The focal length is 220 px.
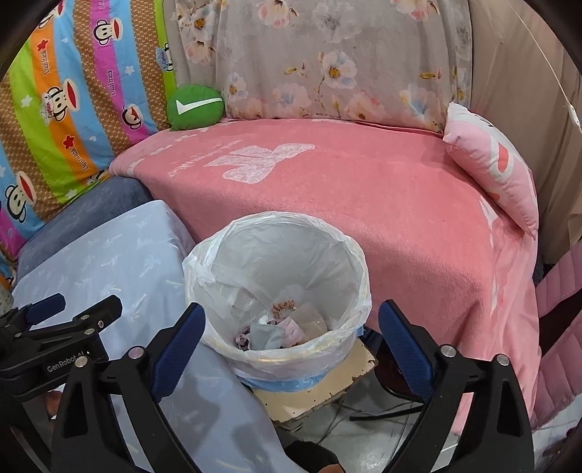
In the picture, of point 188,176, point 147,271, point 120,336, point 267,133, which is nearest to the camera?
point 120,336

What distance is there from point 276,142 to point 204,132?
48.8 cm

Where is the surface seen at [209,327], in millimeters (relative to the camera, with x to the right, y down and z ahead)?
(-93, 93, 229)

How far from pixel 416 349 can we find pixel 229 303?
0.356m

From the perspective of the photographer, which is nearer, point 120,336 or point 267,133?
point 120,336

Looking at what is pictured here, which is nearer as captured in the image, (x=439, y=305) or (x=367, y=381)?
(x=439, y=305)

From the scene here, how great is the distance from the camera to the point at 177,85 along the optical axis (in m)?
0.975

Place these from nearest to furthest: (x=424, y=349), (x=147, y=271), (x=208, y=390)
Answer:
(x=424, y=349) → (x=208, y=390) → (x=147, y=271)

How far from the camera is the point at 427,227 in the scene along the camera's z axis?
1.003 feet

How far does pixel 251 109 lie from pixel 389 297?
3.719 ft

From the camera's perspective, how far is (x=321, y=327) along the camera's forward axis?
390mm

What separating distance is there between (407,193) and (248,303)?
0.377 metres

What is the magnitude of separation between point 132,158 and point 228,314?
2.939 feet

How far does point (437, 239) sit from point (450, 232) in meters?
0.037

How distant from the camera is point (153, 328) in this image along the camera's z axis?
24.2cm

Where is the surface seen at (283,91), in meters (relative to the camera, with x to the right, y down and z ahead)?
(-0.043, -0.707, 0.872)

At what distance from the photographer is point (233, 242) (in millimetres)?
362

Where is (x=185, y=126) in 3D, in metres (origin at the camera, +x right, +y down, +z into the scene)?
(-0.607, -0.669, 1.046)

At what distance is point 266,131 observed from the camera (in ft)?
2.522

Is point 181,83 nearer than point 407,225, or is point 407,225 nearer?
point 407,225

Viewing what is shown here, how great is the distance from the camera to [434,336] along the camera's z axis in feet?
1.002

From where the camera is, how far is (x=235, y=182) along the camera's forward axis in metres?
0.447

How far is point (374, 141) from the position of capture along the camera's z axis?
60.3 cm

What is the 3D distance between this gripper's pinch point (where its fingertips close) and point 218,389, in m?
0.149

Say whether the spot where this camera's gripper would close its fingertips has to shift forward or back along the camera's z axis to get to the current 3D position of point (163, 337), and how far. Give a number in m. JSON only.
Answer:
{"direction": "back", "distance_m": 0.051}

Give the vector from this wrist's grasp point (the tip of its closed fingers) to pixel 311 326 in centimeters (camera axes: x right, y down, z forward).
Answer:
(3.4, 11.4, 26.2)

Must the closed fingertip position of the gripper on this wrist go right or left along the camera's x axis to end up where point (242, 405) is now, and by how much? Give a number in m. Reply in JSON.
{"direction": "left", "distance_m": 0.051}
